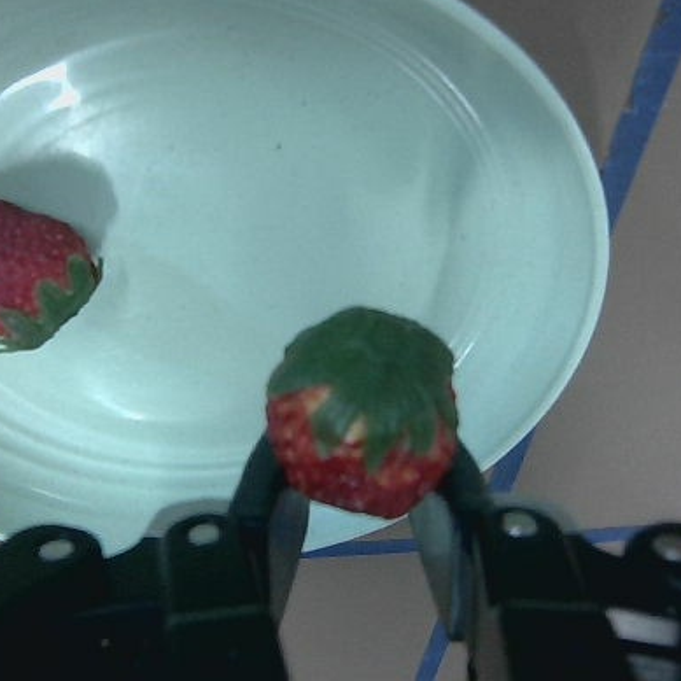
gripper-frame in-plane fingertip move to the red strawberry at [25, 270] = 7.0 centimeters to the left / 3.2 centimeters up
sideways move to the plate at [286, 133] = 1.5 centimeters to the left
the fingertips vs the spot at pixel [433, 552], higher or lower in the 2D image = higher
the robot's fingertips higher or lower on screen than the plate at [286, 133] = lower
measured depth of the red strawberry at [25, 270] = 17.5 centimeters
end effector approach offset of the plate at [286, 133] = 3.9 centimeters
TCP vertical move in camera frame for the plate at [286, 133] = up
